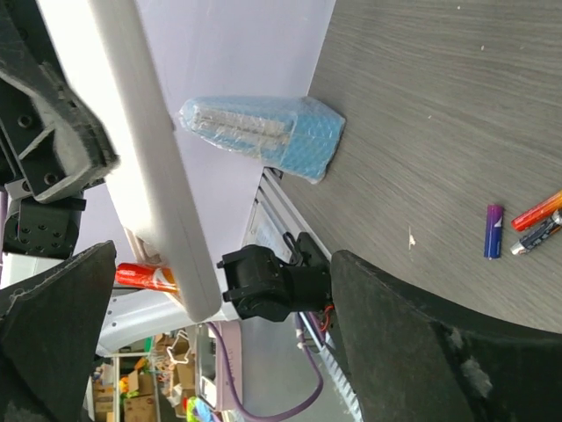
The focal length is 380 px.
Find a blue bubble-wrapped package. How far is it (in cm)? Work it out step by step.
Pixel: (267, 132)
Opposite edges: (198, 97), (336, 149)
Size in pixels = sqrt((336 - 198)^2 + (149 - 97)^2) = 147 px
Physical size ≈ 20.3 cm
Depth = focal length * physical size / size in pixels = 380 * 20.3 / 147 = 52.5 cm
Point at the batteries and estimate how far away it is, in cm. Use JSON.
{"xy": [542, 212], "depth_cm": 27.0}
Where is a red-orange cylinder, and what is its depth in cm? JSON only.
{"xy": [147, 277], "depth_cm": 15.6}
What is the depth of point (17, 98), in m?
0.178
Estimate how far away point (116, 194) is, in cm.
15.2
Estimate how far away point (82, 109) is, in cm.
13.1
